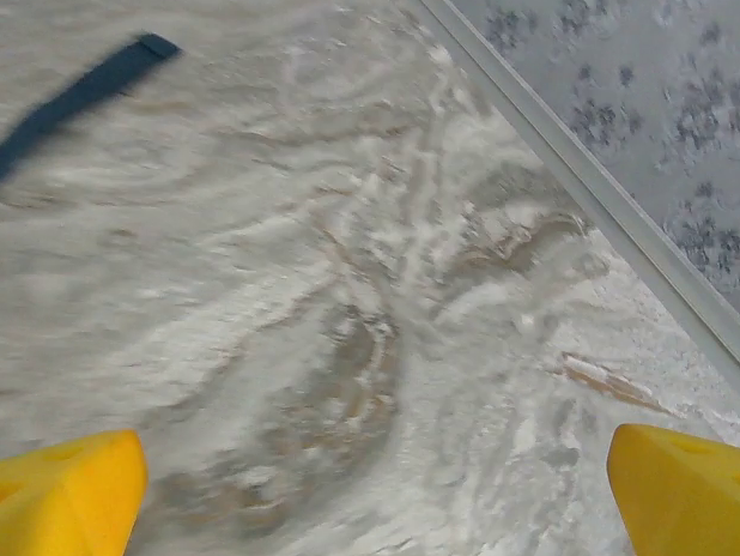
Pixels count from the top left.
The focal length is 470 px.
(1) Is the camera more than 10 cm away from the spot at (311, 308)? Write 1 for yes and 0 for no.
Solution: 1
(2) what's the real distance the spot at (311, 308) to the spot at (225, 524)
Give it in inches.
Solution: Roughly 3.7 in in a straight line.
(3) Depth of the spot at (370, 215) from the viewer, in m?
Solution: Close to 0.246 m.
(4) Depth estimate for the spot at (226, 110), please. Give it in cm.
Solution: Maybe 27.4 cm.
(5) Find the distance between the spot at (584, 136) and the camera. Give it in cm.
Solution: Depth: 34.5 cm.
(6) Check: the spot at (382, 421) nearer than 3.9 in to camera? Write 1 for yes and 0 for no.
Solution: 0
